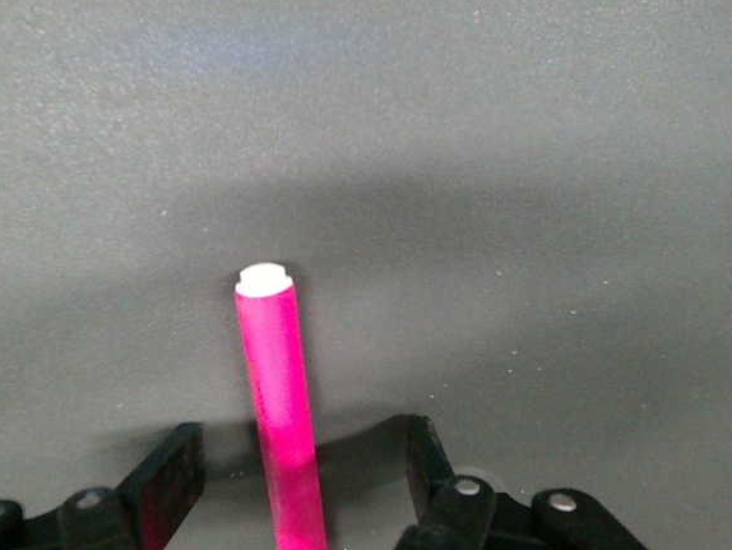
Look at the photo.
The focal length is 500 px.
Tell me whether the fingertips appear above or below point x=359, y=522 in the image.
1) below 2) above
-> 2
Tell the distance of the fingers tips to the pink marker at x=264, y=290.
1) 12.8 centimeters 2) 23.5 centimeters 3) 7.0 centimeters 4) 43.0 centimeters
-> 3
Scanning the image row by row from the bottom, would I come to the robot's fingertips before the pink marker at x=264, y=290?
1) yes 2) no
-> 1
